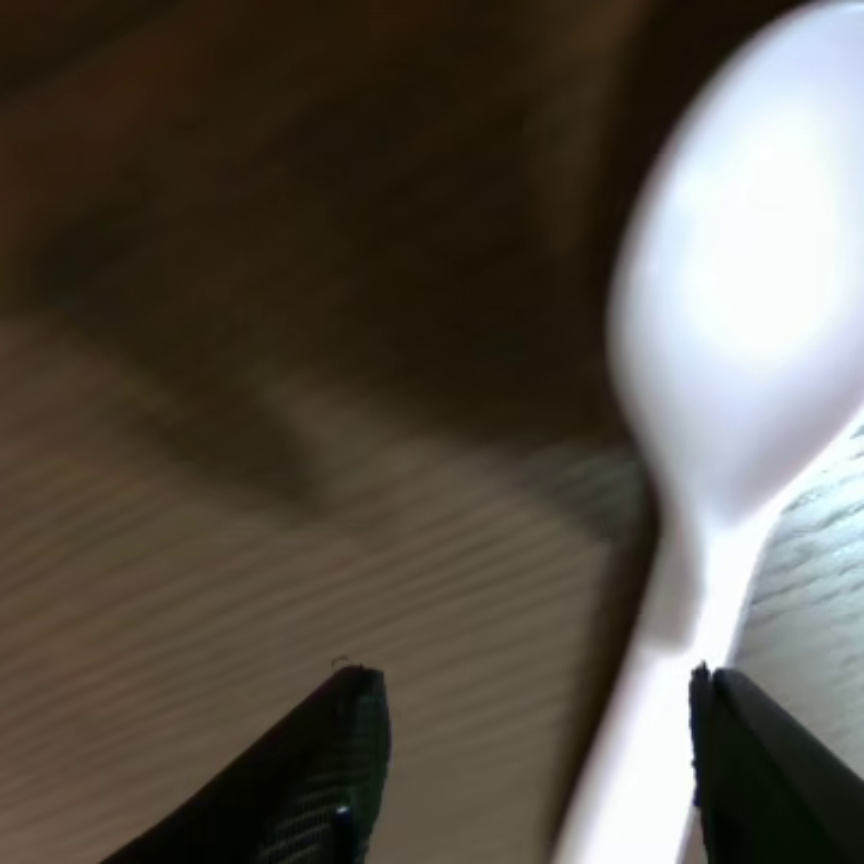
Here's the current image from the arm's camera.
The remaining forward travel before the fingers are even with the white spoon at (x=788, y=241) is 9 millimetres.
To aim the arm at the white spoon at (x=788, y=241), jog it 28 millimetres to the right and 55 millimetres up.
